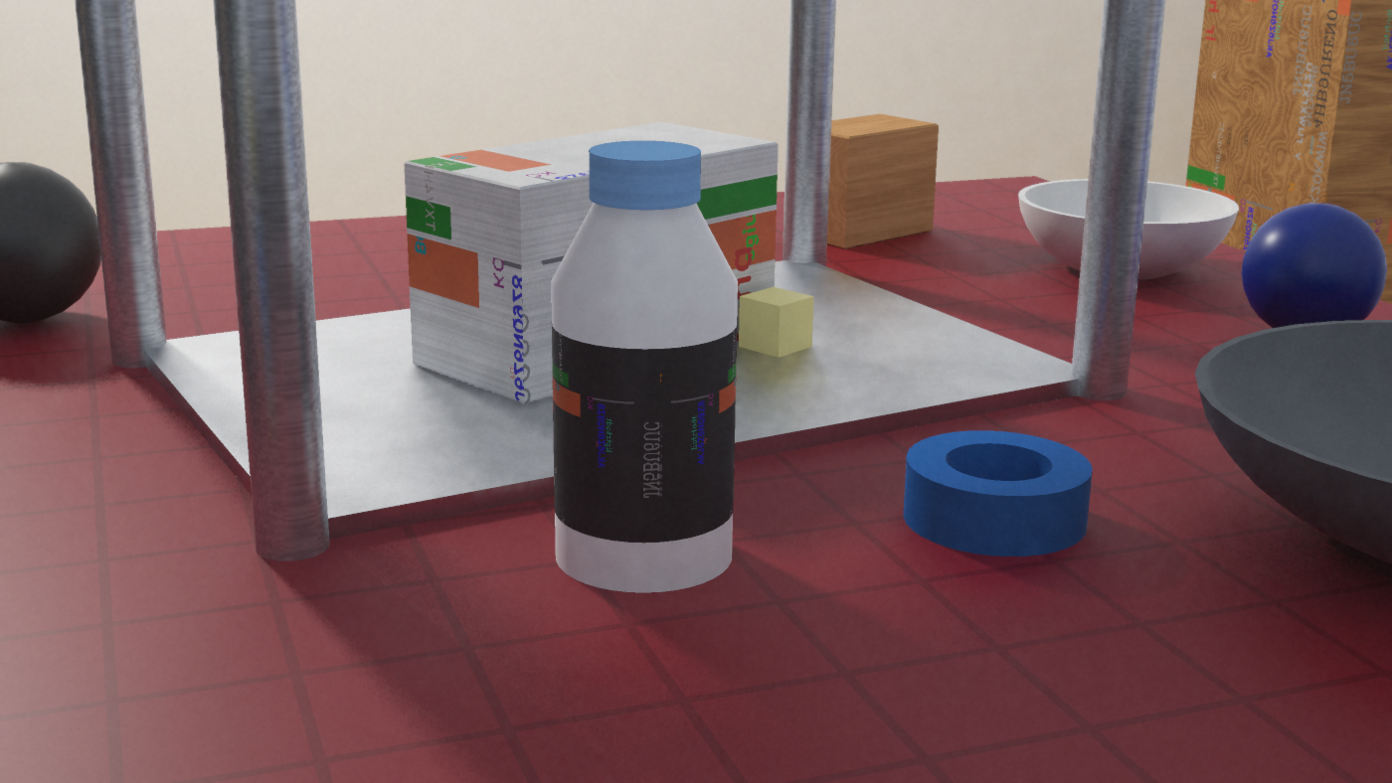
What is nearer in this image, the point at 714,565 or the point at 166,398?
the point at 714,565

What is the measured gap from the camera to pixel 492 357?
596 millimetres

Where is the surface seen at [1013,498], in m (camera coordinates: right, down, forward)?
(0.091, 0.031, 0.481)

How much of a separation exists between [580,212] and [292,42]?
164 millimetres

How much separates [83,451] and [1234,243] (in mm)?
2372

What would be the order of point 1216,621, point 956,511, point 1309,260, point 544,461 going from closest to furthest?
point 1216,621 < point 956,511 < point 544,461 < point 1309,260

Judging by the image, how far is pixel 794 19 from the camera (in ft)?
2.486

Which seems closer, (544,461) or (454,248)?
(544,461)

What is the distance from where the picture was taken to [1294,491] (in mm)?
461

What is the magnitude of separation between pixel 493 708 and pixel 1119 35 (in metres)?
0.335

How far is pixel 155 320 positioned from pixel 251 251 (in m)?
0.216

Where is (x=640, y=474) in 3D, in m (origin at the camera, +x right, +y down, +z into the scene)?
(-0.015, 0.022, 0.449)

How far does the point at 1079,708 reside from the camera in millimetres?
402

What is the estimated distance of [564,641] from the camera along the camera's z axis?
43.2 cm

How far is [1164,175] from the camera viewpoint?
307.3 cm

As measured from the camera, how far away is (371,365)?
0.631 meters

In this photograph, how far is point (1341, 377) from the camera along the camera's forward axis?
22.36 inches
